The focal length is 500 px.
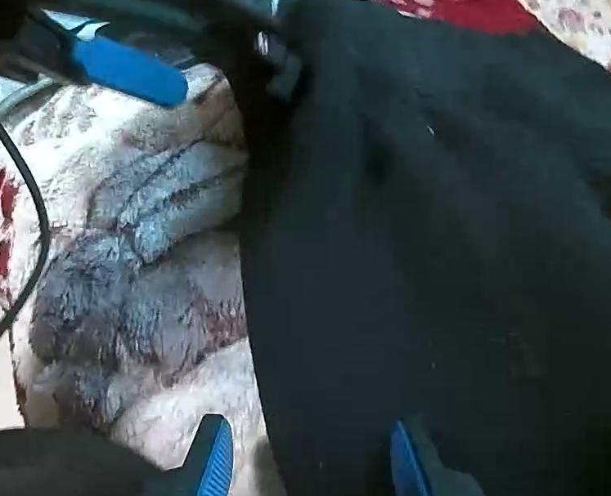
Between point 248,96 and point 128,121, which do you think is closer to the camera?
point 248,96

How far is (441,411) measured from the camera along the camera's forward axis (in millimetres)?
121

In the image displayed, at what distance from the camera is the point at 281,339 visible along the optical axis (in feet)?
0.48

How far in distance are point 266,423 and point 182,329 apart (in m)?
0.05

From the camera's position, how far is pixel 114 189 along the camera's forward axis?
0.720 ft

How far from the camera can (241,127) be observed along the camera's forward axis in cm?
22.2

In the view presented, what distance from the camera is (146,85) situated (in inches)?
7.84

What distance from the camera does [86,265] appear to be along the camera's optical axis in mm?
200

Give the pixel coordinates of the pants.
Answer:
[504, 254]

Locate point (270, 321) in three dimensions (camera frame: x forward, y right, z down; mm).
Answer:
(150, -11, 22)

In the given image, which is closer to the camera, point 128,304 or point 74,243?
point 128,304

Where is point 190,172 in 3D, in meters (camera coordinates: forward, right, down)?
(0.210, -0.049, -0.033)

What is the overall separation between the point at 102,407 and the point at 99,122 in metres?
0.16

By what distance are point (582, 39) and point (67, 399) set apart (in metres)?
0.51

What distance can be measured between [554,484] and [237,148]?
177mm

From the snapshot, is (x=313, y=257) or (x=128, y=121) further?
(x=128, y=121)

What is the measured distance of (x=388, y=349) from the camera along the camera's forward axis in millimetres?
133

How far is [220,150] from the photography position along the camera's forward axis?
8.55 inches
